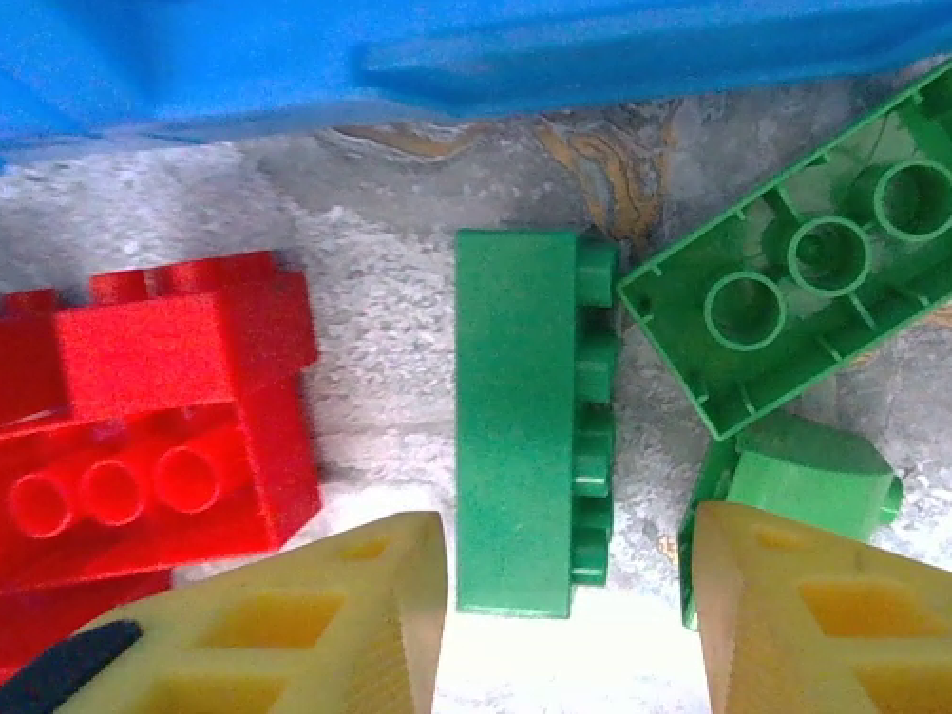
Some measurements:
### A puck slides from the upturned brick at (837, 264) horizontally toward the left border of the image. Will it go over the image's central vertical line?
yes

### The upturned brick at (837, 264) would vanish from the frame earliest under a pan in which direction, left or right?
left

### Suppose a sheet of paper hides the photo's right half. Would most of the bin at (675, 18) be hidden?
yes

### Scanning the photo bottom row first and moving up, which gets encountered later, the green brick at (525, 435) or the upturned brick at (837, 264)?
the upturned brick

